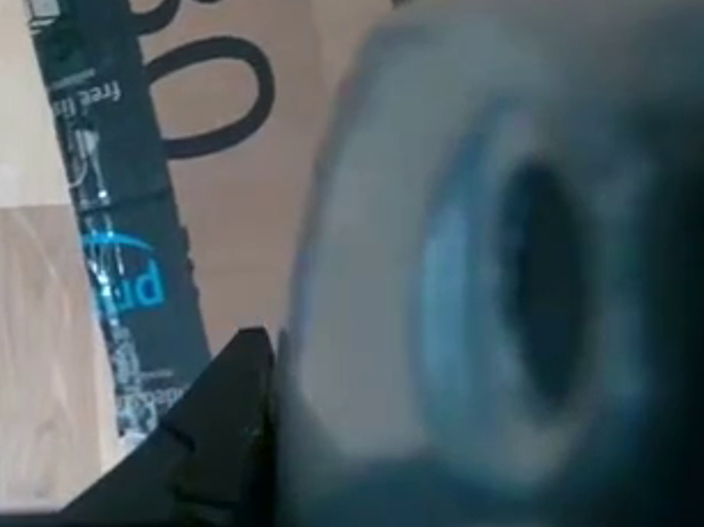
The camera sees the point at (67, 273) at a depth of 24.2 cm.
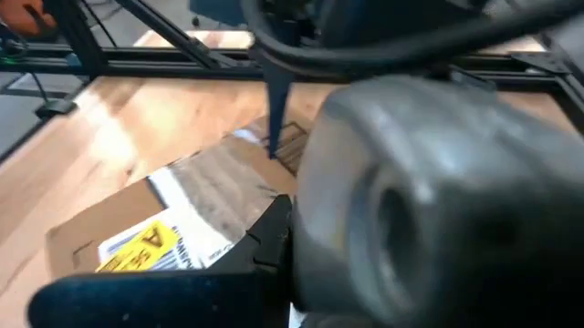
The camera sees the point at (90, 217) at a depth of 31.6 cm.
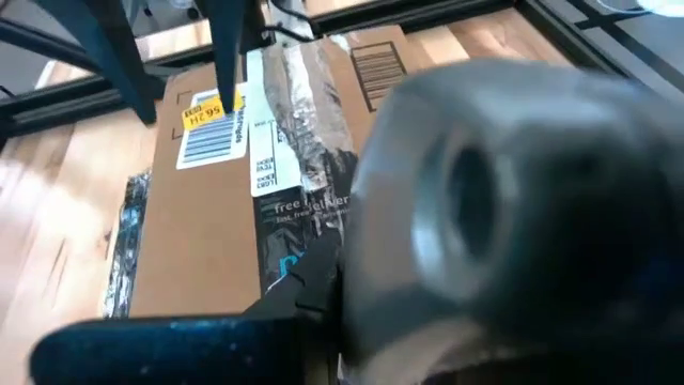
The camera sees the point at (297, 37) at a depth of 45.8 cm.
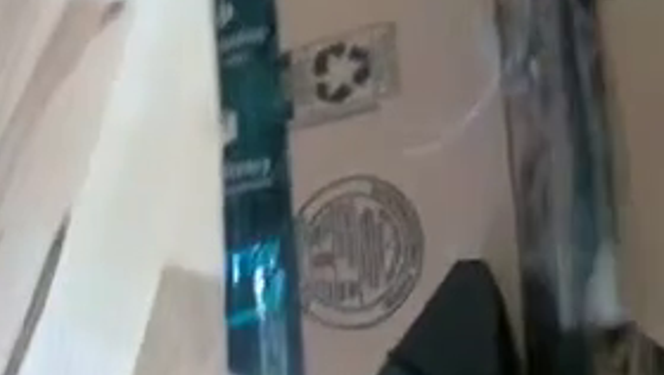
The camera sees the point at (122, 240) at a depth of 31.4 cm.
